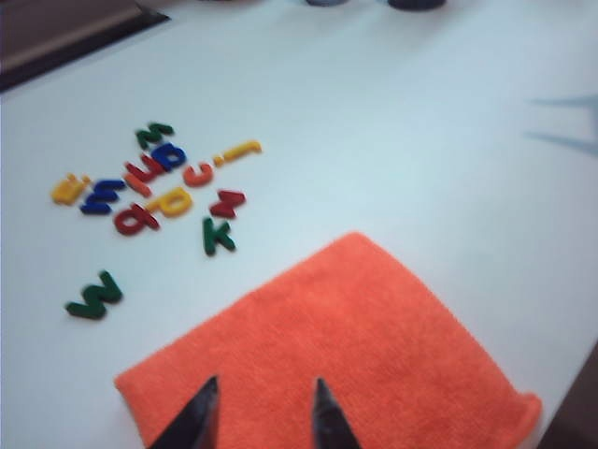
**Question:** how far forward must the claw go to be level with the orange cloth at [341, 361]
**Answer:** 86 mm ahead.

**Question:** The orange cloth at [341, 361] sits on which side of the fingers, left or right?
**Answer:** The orange cloth at [341, 361]? right.

**Question:** if the hand moves 100 mm straight ahead, does it still fall short of the letter magnets at [175, 202]
Return a boolean.
**Answer:** true

